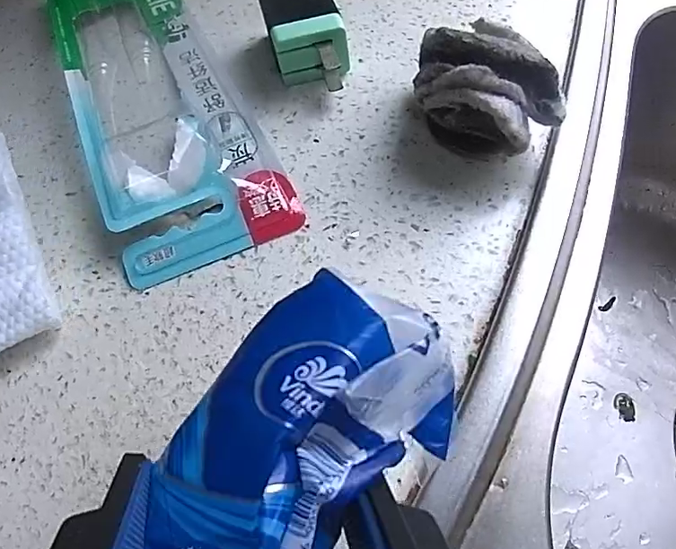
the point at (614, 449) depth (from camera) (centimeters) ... 33.6
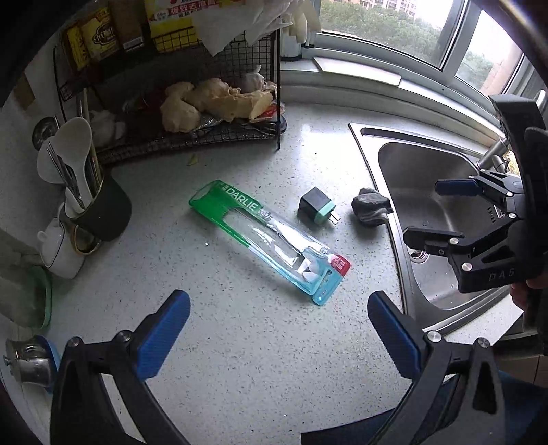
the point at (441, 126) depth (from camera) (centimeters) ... 42.1
